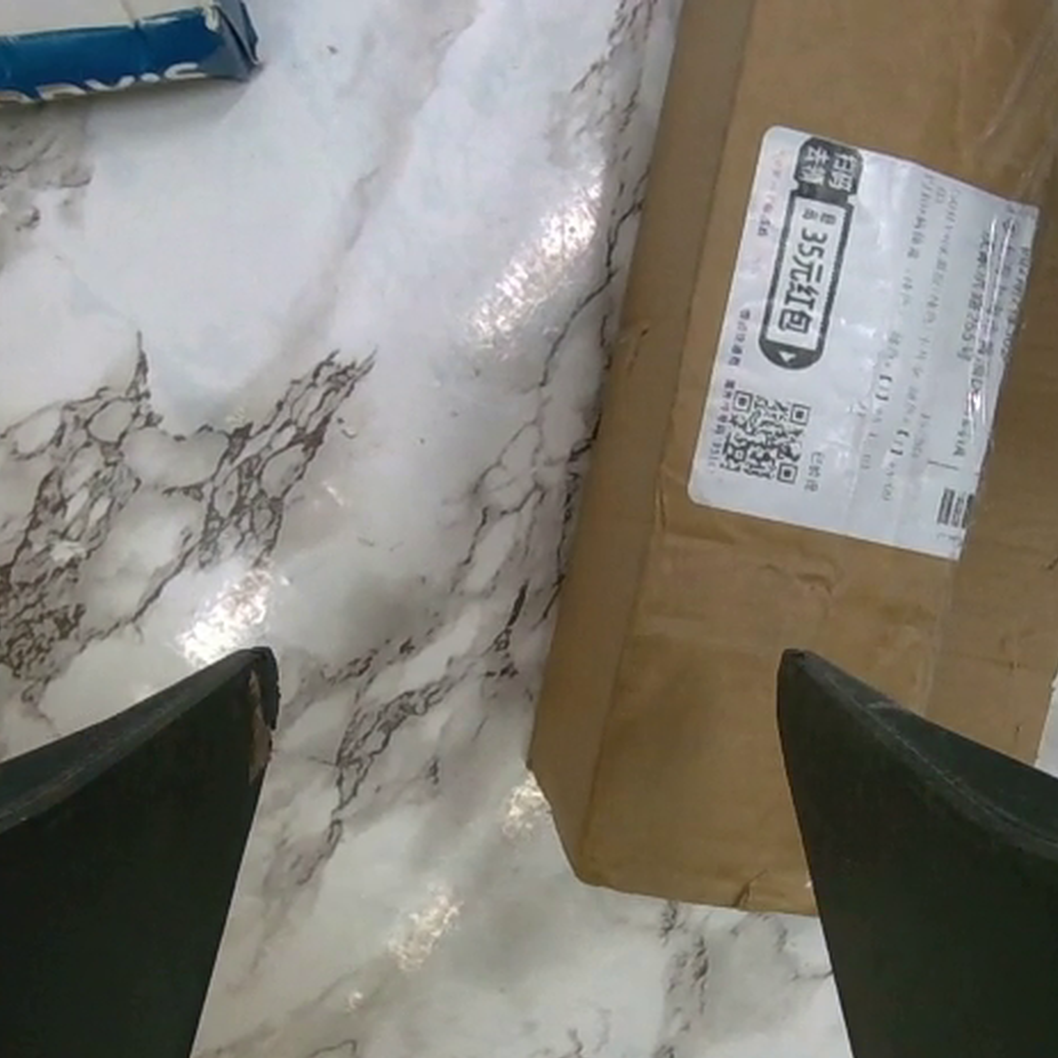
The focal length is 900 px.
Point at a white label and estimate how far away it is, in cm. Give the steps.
Location: (883, 268)
Endpoints: (824, 529), (905, 163)
Size in the image = sqrt((905 - 824)**2 + (529 - 163)**2) = 375 px
True size ~ 7.5 cm
Depth = focal length * true size / size in the image = 900 * 7.5 / 375 = 18.0 cm
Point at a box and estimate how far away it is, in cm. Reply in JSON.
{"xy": [654, 752], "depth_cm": 18.3}
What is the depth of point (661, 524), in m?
0.177
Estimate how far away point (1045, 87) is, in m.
0.182
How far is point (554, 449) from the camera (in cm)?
24.9
